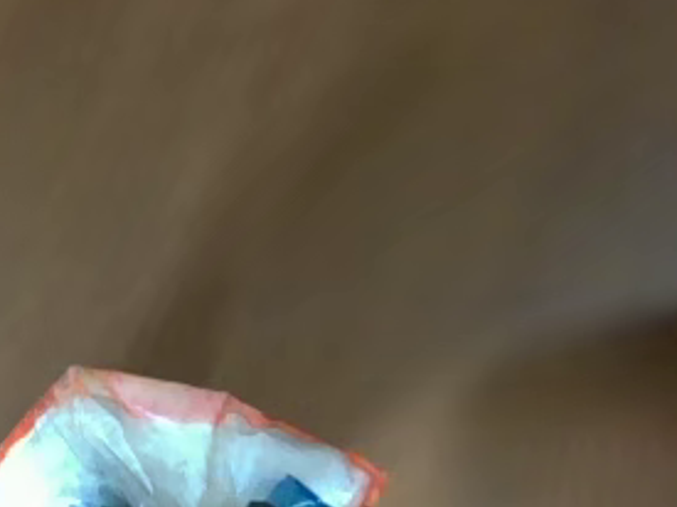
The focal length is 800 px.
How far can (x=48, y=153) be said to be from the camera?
7.62 inches

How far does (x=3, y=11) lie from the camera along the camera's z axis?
0.666ft

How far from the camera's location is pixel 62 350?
182mm

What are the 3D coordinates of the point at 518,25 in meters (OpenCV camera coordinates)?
(0.041, -0.054, 0.198)

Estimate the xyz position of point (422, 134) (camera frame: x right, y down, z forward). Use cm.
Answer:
(1.9, -2.8, 19.2)

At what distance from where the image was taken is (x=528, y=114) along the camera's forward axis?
0.192 meters

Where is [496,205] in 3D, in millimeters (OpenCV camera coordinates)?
(34, -11, 188)

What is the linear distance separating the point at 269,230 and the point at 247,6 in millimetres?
59

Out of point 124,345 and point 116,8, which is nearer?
point 124,345

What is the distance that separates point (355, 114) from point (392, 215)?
0.086ft

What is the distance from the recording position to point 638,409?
0.583 feet

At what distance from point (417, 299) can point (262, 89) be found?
0.206 ft

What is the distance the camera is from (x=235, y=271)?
185 mm

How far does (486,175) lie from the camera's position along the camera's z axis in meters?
0.189

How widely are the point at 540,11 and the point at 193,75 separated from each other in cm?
8.4

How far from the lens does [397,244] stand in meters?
0.186

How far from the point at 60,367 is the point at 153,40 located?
3.38 inches

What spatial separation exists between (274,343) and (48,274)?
0.058m

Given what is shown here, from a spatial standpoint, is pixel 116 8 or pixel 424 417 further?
pixel 116 8

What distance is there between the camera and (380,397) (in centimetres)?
17.9
